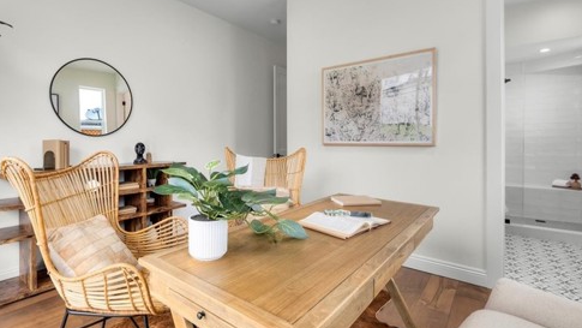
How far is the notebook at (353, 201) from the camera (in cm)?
190.5
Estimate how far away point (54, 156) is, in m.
2.322
